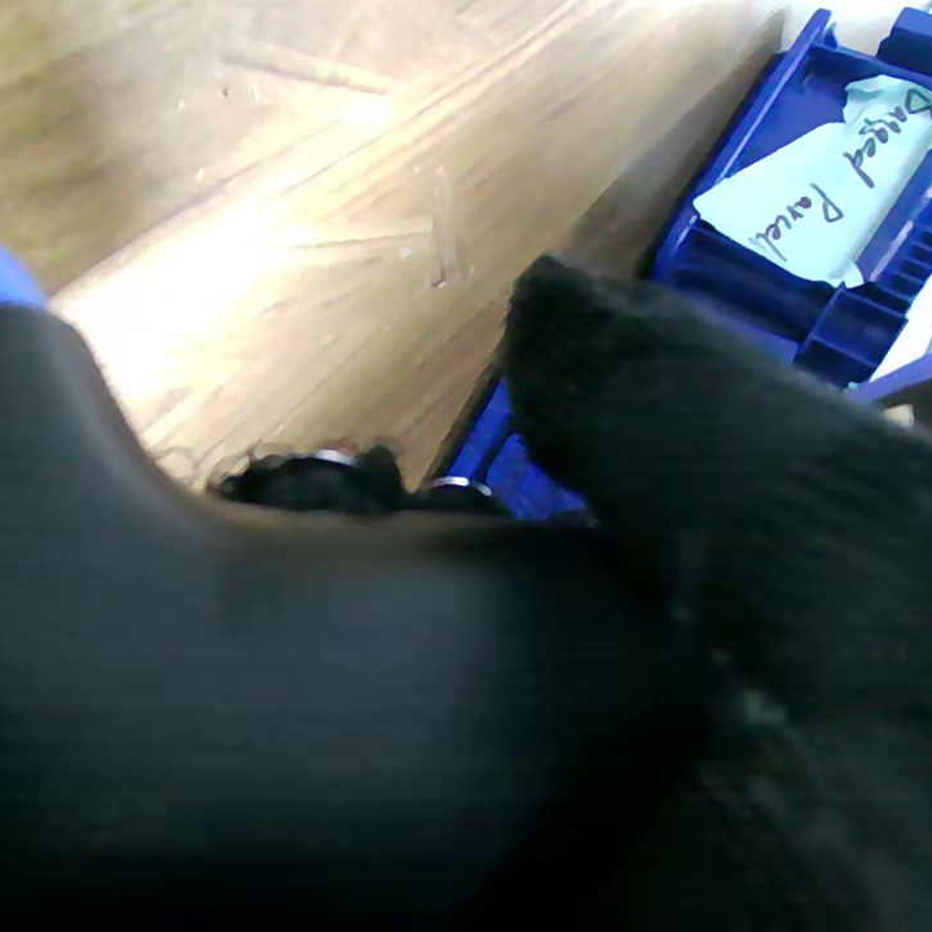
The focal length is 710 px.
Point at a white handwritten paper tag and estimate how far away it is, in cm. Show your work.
Position in the image: (804, 205)
Edges: (768, 257), (887, 77)
Span in the image = sqrt((887 - 768)**2 + (257 - 77)**2) = 216 px
Actual span ~ 12.1 cm
Depth = focal length * actual span / span in the image = 710 * 12.1 / 216 = 39.8 cm
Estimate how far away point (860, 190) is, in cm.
39.4
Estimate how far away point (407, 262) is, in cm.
23.5
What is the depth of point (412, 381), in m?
0.284
